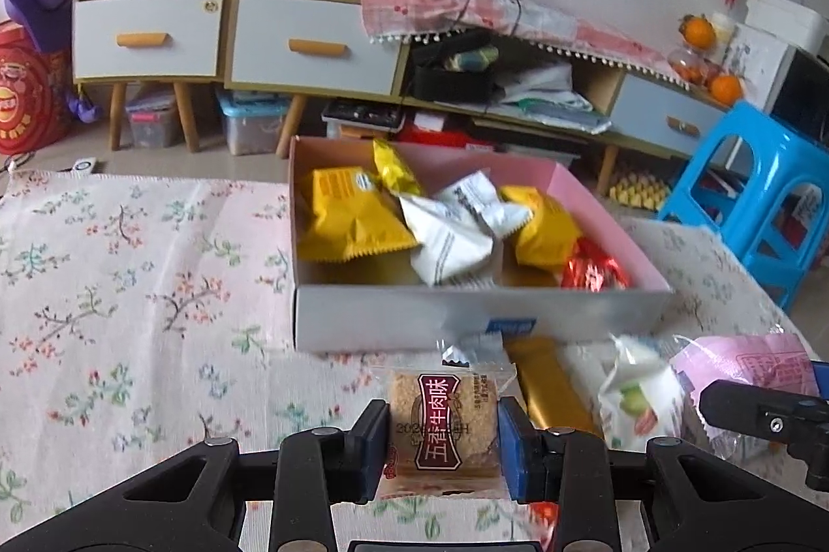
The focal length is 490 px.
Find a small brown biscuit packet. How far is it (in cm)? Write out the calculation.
Location: (443, 433)
Opposite edges: (437, 369), (440, 495)
Size in the image = sqrt((440 - 437)^2 + (495 - 369)^2) = 126 px
Real size: about 3.7 cm
Distance from the camera = focal length * real size / size in the image = 490 * 3.7 / 126 = 14.4 cm
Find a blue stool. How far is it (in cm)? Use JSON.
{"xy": [766, 188], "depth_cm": 91.4}
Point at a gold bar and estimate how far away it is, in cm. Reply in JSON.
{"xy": [553, 391], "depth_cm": 26.6}
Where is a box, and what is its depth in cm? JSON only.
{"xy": [478, 315], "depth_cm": 27.4}
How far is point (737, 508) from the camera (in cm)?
6.3
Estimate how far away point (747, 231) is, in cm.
97.0
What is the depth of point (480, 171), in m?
0.421
